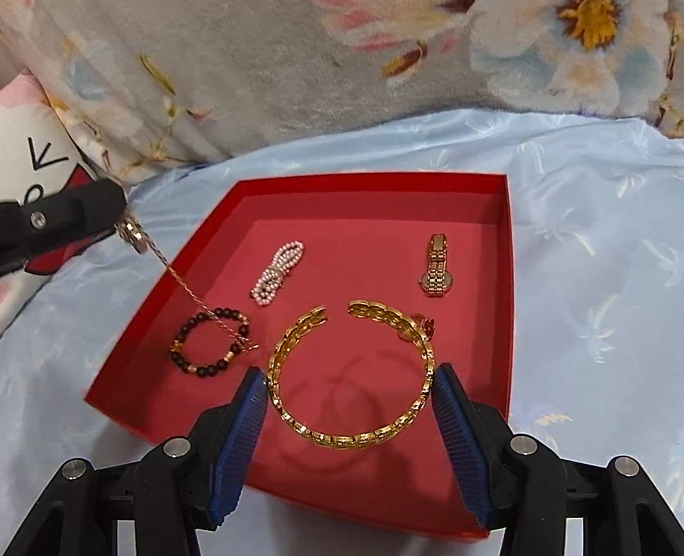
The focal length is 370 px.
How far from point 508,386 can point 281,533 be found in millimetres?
138

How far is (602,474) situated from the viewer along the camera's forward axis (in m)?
0.063

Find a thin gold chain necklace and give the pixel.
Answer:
(182, 283)

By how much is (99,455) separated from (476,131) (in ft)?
1.469

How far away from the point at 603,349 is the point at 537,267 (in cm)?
8.0

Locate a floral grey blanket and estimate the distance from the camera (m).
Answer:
(229,2), 0.288 m

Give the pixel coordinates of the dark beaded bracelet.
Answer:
[210, 345]

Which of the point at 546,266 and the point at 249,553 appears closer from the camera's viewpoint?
the point at 249,553

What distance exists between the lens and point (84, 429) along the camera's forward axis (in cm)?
22.9

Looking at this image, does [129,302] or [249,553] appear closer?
[249,553]

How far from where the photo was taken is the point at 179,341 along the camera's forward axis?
26.9cm

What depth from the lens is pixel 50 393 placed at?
0.264 m

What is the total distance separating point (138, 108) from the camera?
1.357ft

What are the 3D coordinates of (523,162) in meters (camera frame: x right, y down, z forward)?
(0.157, -0.101, 0.283)

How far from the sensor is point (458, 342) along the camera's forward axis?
221mm

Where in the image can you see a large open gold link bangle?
[352, 378]

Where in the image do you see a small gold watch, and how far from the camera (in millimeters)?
(436,265), 261 millimeters

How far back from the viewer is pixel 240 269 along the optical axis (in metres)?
0.317

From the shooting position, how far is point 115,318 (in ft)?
1.051

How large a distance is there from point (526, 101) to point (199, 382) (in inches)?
15.98

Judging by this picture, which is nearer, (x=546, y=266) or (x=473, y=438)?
(x=473, y=438)

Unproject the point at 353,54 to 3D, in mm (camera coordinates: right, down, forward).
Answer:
(10, -228, 329)

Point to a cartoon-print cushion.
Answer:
[9, 157]
